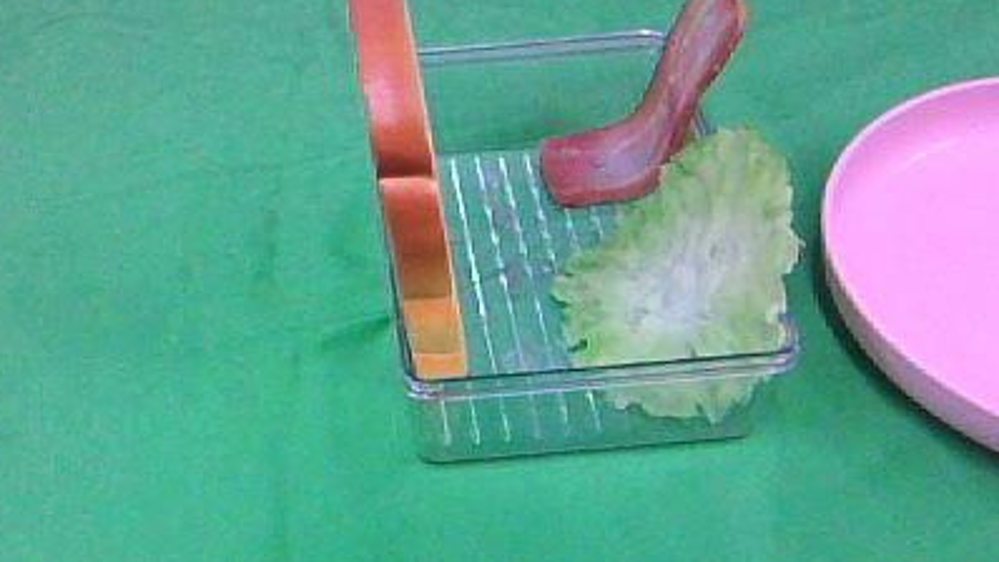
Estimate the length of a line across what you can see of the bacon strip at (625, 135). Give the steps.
Actual size ~ 10.6 cm
Edge pixels: (561, 204), (746, 10)
Size in the image = sqrt((746 - 561)**2 + (204 - 10)**2) = 268 px
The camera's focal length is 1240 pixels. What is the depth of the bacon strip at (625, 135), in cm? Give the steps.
Distance from the camera = focal length * actual size / size in the image = 1240 * 10.6 / 268 = 49.0 cm
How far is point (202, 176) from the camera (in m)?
0.555
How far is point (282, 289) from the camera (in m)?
0.506
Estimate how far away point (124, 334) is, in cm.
49.3
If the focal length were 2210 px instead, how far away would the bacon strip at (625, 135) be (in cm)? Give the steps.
Distance from the camera = focal length * actual size / size in the image = 2210 * 10.6 / 268 = 87.4 cm
